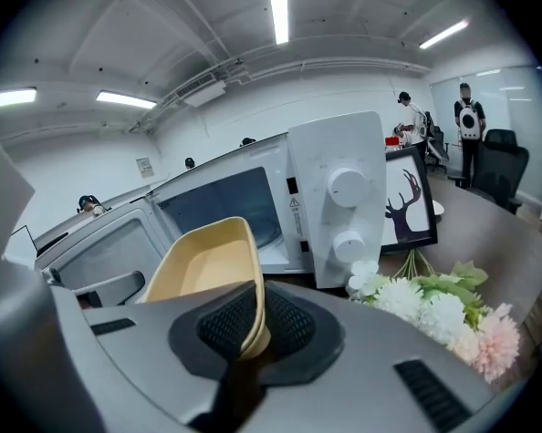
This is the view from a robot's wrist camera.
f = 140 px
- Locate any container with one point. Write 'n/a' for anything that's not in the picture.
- (x=203, y=263)
